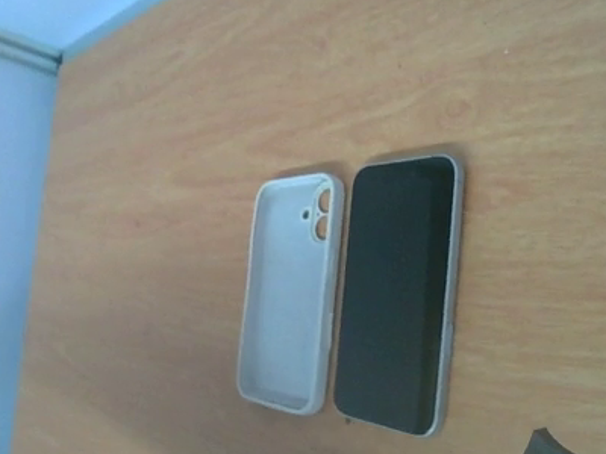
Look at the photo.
Query: Given the white case and the phone located at x=406, y=202, return the one farther from the camera.
Result: the white case
Query: How long is the phone located at x=406, y=202?
Result: 14.5 cm
Query: How far off is the white case located at x=290, y=303 from the phone located at x=406, y=202?
Result: 10.7 cm
Query: how long the white case in real life
Result: 15.3 cm
